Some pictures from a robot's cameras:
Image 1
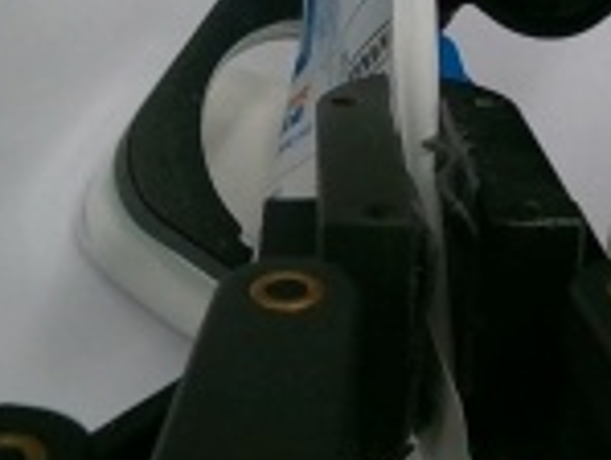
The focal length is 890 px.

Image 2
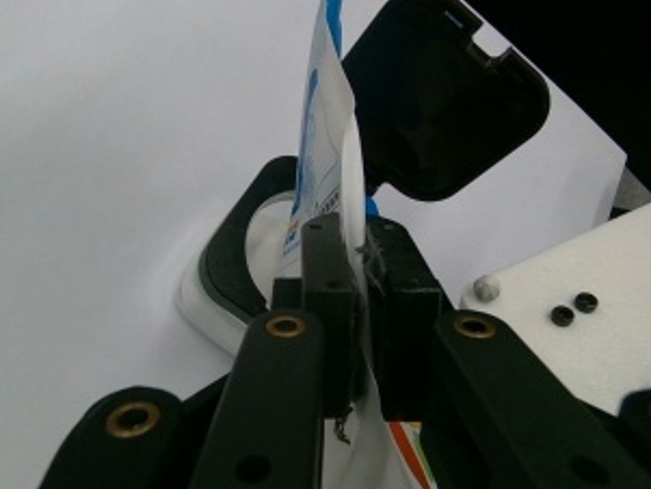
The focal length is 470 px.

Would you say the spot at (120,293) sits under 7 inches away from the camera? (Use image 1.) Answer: nope
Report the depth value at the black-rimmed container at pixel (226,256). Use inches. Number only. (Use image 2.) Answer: 7.1
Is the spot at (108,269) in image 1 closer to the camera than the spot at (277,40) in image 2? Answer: yep
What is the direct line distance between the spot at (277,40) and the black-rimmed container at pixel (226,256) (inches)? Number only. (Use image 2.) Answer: 8.3
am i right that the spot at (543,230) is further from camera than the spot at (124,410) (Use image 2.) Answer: yep
